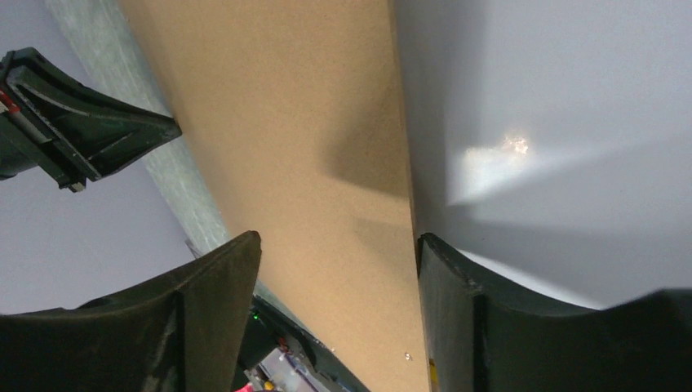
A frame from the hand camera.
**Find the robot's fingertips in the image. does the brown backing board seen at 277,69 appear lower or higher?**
The brown backing board seen at 277,69 is higher in the image.

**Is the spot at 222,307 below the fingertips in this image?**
Yes.

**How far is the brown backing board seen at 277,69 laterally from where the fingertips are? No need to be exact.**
Looks like 3cm to the left.

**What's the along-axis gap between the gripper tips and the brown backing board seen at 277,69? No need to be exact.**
That'd be 8cm.

